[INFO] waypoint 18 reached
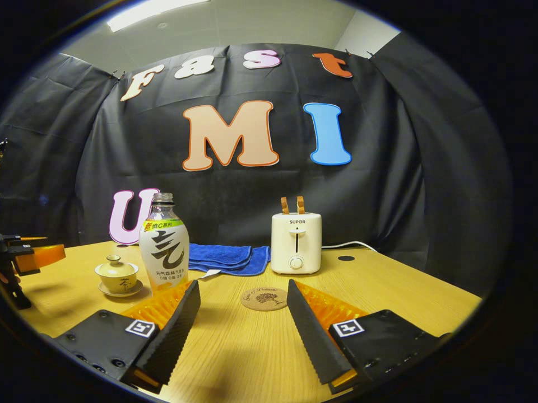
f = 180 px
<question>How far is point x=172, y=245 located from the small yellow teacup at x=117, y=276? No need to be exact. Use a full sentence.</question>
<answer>A string stretched from point x=172, y=245 to the small yellow teacup at x=117, y=276 would measure 6 in.</answer>
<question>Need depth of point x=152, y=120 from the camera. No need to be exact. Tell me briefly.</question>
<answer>The depth at point x=152, y=120 is 25 in.</answer>
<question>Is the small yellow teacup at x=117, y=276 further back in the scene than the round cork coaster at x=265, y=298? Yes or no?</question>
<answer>no</answer>
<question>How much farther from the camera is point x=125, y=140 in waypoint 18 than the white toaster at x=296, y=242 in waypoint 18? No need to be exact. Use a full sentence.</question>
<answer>The camera's distance to point x=125, y=140 in waypoint 18 is greater than its distance to the white toaster at x=296, y=242 in waypoint 18 by 9 in.</answer>
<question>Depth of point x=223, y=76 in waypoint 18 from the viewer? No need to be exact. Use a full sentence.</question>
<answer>The camera is separated from point x=223, y=76 in waypoint 18 by 26 in.</answer>
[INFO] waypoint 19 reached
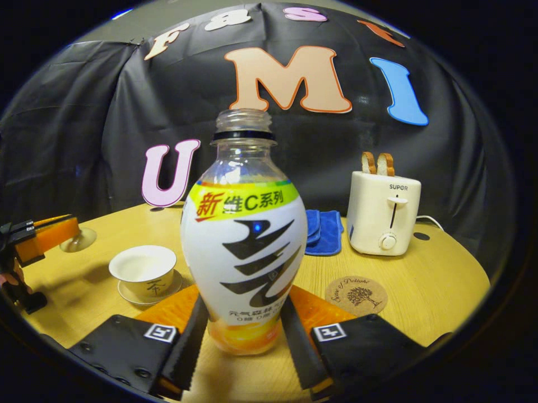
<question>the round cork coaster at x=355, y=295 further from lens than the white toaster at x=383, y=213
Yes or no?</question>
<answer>no</answer>
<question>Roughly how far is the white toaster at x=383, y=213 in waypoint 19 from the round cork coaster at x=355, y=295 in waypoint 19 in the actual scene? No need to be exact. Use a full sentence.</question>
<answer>The real-world distance between the white toaster at x=383, y=213 in waypoint 19 and the round cork coaster at x=355, y=295 in waypoint 19 is approximately 6 in.</answer>
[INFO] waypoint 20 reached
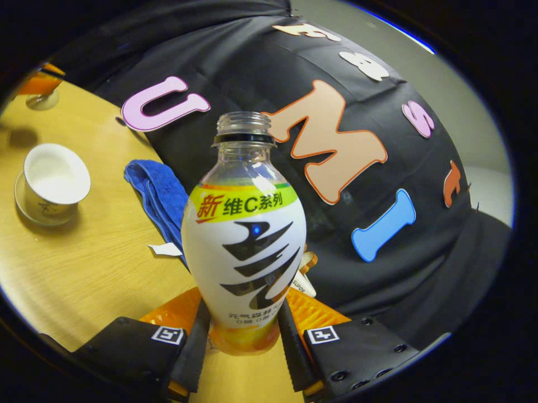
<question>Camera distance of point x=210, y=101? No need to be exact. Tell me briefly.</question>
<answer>Looking through the camera, point x=210, y=101 is about 19 in away.</answer>
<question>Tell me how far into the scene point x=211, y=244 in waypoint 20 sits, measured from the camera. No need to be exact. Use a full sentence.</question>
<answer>The z-distance from the camera to point x=211, y=244 in waypoint 20 is 2 in.</answer>
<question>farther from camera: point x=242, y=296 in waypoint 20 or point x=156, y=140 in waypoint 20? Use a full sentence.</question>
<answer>Of point x=242, y=296 in waypoint 20 and point x=156, y=140 in waypoint 20, the one farther from the camera is point x=156, y=140 in waypoint 20.</answer>
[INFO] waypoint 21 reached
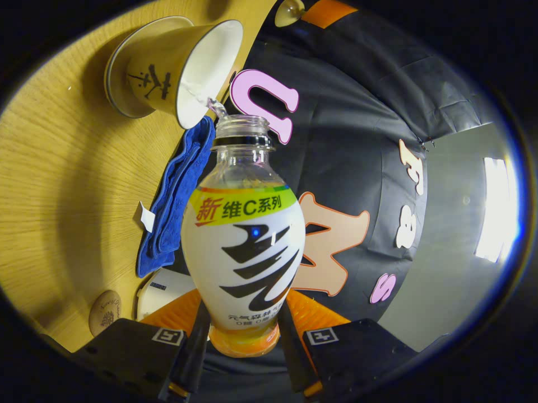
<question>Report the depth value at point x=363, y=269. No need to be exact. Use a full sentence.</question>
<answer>From where the picture was taken, point x=363, y=269 is about 25 in away.</answer>
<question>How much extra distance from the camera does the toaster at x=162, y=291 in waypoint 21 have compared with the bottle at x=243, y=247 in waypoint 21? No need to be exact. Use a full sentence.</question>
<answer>The distance from the camera to the toaster at x=162, y=291 in waypoint 21 exceeds that to the bottle at x=243, y=247 in waypoint 21 by 7 in.</answer>
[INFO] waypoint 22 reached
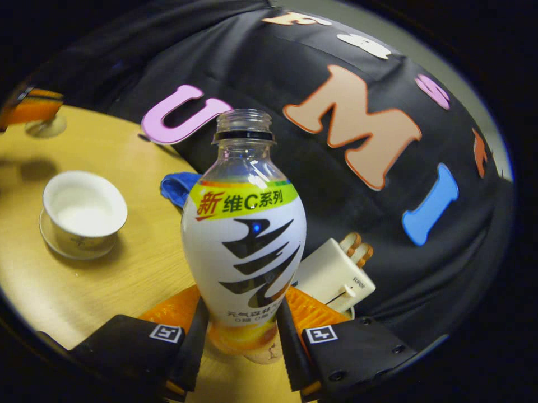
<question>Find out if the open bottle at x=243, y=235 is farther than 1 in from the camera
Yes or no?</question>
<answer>yes</answer>
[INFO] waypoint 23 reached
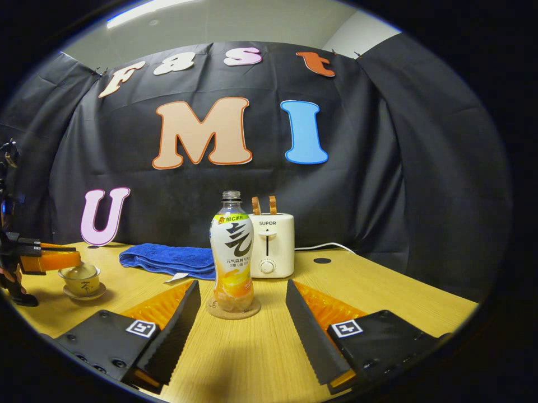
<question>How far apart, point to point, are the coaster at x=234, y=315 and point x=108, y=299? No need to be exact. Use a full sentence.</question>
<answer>A string stretched from the coaster at x=234, y=315 to point x=108, y=299 would measure 9 in.</answer>
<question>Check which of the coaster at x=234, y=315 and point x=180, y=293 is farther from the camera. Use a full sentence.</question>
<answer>Comparing the coaster at x=234, y=315 with point x=180, y=293, the object at greater depth is the coaster at x=234, y=315.</answer>
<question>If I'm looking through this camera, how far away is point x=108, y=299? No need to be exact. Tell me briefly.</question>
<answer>The image puts point x=108, y=299 at a depth of 7 in.</answer>
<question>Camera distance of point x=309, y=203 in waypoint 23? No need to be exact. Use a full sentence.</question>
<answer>Looking through the camera, point x=309, y=203 in waypoint 23 is about 25 in away.</answer>
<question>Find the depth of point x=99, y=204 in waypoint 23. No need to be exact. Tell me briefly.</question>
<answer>The depth of point x=99, y=204 in waypoint 23 is 21 in.</answer>
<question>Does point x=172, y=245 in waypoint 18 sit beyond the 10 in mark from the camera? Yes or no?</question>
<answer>no</answer>
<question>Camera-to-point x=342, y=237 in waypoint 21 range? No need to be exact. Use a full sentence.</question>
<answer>Point x=342, y=237 in waypoint 21 has a depth from the camera of 24 in.</answer>
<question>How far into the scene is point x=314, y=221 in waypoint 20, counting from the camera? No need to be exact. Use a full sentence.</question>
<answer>The estimated depth of point x=314, y=221 in waypoint 20 from the camera is 21 in.</answer>
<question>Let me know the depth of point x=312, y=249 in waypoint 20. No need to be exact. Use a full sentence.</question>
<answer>Point x=312, y=249 in waypoint 20 lies at roughly 21 in from the camera.</answer>
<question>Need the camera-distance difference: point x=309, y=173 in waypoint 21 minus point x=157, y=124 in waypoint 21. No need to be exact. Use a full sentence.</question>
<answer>The depth offset of point x=309, y=173 in waypoint 21 relative to point x=157, y=124 in waypoint 21 is 17 in.</answer>
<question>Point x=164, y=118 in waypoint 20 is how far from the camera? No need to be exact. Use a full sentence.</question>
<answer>The distance between the lens and point x=164, y=118 in waypoint 20 is 18 in.</answer>
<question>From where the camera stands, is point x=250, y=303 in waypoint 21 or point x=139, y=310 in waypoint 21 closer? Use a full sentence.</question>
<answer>Comparing point x=250, y=303 in waypoint 21 and point x=139, y=310 in waypoint 21, the smaller distance from the camera belongs to point x=250, y=303 in waypoint 21.</answer>
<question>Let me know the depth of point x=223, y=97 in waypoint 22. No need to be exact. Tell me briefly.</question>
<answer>Point x=223, y=97 in waypoint 22 sits 20 in from the camera.</answer>
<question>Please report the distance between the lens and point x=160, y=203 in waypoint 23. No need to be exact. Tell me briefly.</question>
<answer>Point x=160, y=203 in waypoint 23 is at a depth of 23 in.</answer>
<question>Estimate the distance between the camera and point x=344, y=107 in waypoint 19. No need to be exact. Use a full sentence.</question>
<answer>The distance from the camera to point x=344, y=107 in waypoint 19 is 17 in.</answer>
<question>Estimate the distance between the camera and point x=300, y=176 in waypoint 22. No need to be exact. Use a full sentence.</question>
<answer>Point x=300, y=176 in waypoint 22 appears at a camera distance of 20 in.</answer>
